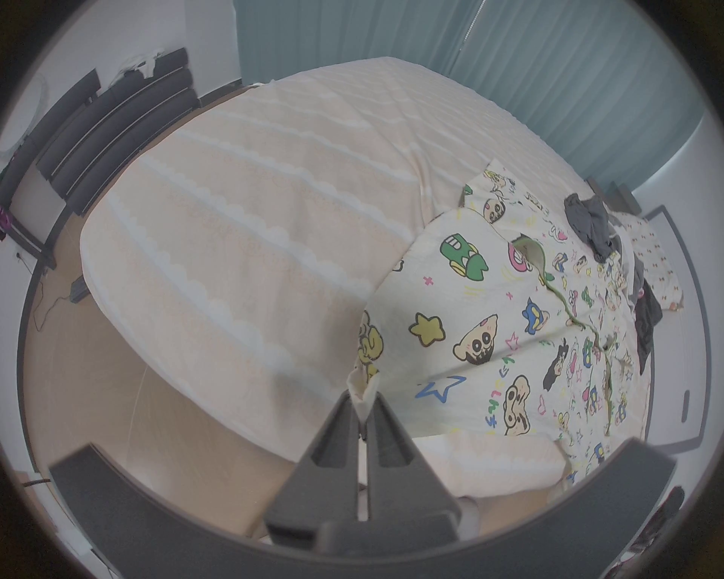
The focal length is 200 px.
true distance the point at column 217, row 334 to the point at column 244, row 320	25 mm.
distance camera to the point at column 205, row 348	121 mm.
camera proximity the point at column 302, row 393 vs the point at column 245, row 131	The point at column 302, row 393.
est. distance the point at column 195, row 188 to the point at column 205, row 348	178 mm.
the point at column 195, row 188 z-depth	163 mm.
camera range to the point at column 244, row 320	131 mm.
